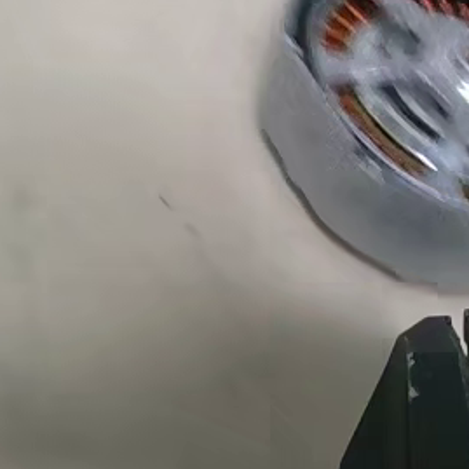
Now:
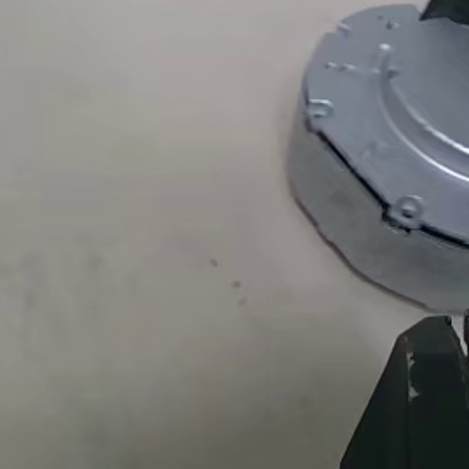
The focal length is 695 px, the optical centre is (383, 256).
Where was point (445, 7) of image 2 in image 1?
moved
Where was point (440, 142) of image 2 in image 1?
moved
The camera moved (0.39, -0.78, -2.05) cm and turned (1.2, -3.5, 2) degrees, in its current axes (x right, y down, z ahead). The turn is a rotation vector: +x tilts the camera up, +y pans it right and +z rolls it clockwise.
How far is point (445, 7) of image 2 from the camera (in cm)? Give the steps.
Match in image 1: it moved, so can't triangulate
Depth by eye ≈ 18.2 cm
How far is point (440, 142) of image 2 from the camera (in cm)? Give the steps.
Match in image 1: it moved, so can't triangulate
Depth by eye ≈ 15.6 cm
